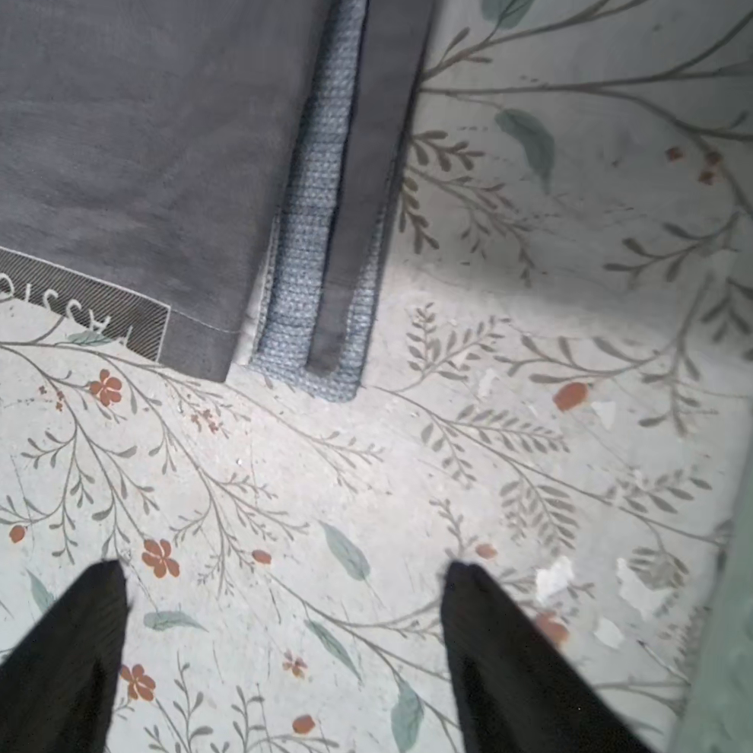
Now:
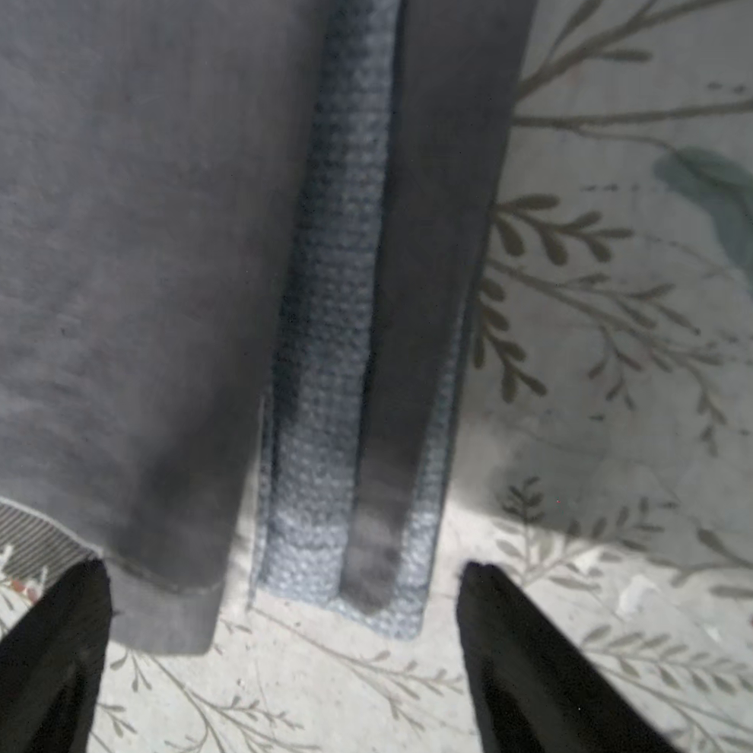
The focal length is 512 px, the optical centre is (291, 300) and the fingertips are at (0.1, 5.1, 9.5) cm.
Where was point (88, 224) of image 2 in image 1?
[187, 123]
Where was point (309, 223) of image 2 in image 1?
[309, 130]
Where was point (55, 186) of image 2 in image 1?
[171, 102]
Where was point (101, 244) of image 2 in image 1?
[194, 133]
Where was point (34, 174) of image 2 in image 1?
[160, 94]
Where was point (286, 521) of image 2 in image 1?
[278, 311]
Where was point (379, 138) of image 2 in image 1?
[349, 83]
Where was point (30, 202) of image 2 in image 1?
[155, 110]
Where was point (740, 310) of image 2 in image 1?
[539, 199]
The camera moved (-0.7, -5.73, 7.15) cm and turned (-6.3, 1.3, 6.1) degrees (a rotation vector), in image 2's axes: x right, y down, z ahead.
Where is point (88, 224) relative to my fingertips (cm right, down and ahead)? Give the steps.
Same point in image 1: (187, 123)
Lens distortion: small, but non-square pixels can throw off triangulation
Depth ≈ 9.6 cm
Right of the camera = (x - centre x) * depth / focal length = (88 - 291) * 9.6 / 512 = -3.8 cm
Down from the camera = (y - centre y) * depth / focal length = (224 - 300) * 9.6 / 512 = -1.4 cm
From the fingertips = (right, down, depth) - fingertips = (-3.8, -1.4, 9.6) - (0.1, 5.1, 9.5) = (-3.9, -6.5, 0.1) cm
Between the fingers? no
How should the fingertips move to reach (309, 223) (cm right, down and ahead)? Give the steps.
Same point in image 1: (309, 130)
Lens distortion: small, but non-square pixels can throw off triangulation
Depth ≈ 9.5 cm
Right of the camera = (x - centre x) * depth / focal length = (309 - 291) * 9.5 / 512 = 0.3 cm
Down from the camera = (y - centre y) * depth / focal length = (223 - 300) * 9.5 / 512 = -1.4 cm
From the fingertips = (right, down, depth) - fingertips = (0.3, -1.4, 9.5) - (0.1, 5.1, 9.5) = (0.2, -6.5, 0.0) cm
Between the fingers? no
